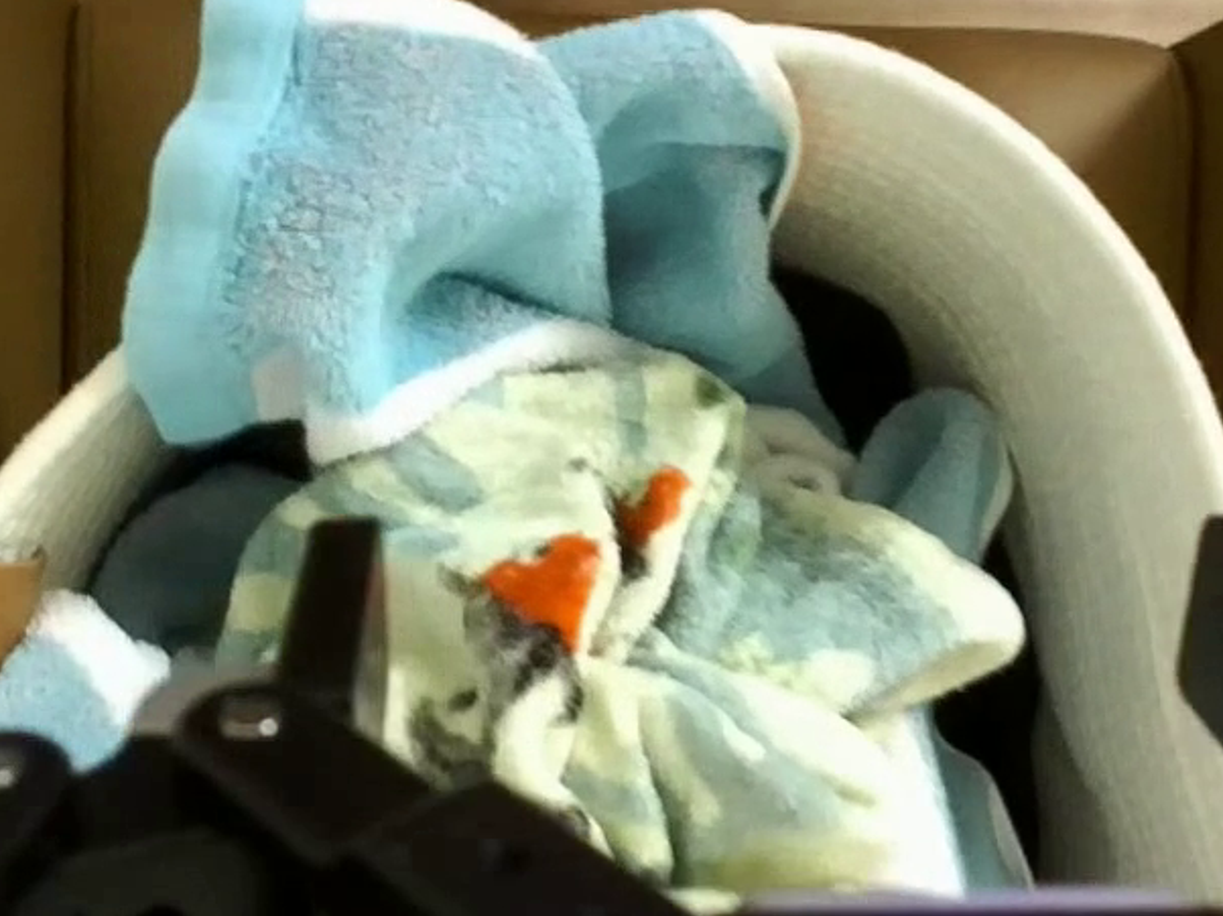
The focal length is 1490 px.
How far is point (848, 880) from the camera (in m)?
0.347
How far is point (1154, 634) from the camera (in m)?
0.401
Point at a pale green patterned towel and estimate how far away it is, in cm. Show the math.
Pixel: (677, 618)
Edge pixels: (342, 463), (893, 728)
Span in pixels = √((893 - 342)² + (728 - 463)²) = 611 px
Real span ≈ 16.1 cm
Distance = focal length · real span / span in pixels = 1490 · 16.1 / 611 = 39.3 cm
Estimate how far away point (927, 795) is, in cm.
39.4
